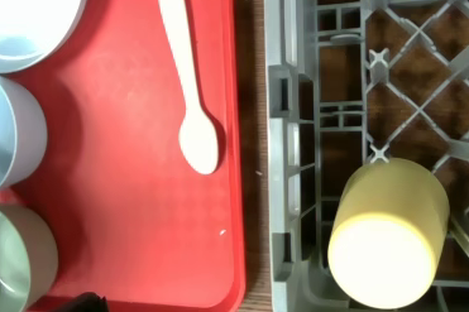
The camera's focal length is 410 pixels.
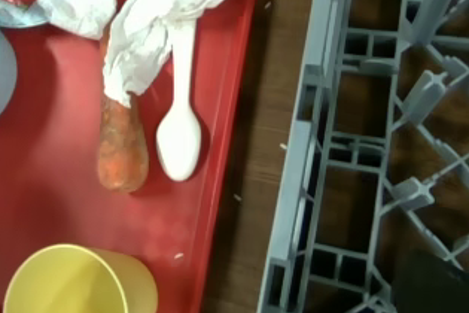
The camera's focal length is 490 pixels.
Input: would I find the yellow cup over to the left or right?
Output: Left
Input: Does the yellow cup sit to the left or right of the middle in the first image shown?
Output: Right
